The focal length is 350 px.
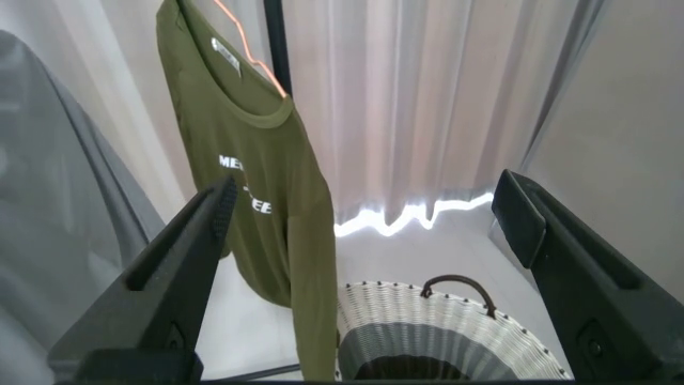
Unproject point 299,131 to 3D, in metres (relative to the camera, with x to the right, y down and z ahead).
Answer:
(-0.038, -0.057, 0.326)

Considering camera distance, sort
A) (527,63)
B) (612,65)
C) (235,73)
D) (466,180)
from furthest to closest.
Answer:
(466,180), (527,63), (612,65), (235,73)

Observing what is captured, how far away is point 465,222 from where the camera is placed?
1.547m

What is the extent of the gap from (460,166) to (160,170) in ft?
3.910

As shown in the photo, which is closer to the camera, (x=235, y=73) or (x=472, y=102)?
(x=235, y=73)

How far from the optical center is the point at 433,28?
1.097 metres

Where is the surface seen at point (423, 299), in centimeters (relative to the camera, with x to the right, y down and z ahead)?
(18.3, 23.7, 75.7)

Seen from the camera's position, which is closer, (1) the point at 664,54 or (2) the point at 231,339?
(1) the point at 664,54

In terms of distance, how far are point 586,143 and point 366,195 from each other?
0.818m

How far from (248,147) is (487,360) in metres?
0.728

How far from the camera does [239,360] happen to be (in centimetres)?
108.3

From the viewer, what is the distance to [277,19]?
41.7 cm

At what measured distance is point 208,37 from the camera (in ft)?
1.295

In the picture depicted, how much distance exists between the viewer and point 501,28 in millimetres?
1142

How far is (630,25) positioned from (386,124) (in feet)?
2.436

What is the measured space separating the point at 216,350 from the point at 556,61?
151.7 centimetres

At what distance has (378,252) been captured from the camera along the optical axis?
1425 mm

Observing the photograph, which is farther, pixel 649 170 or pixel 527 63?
pixel 527 63

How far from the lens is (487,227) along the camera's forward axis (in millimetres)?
1524

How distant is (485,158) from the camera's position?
1514mm

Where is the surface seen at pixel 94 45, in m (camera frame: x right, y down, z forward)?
(-0.654, -0.389, 0.915)

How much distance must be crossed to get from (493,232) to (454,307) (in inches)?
33.95

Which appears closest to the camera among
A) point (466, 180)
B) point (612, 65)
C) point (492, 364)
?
point (492, 364)
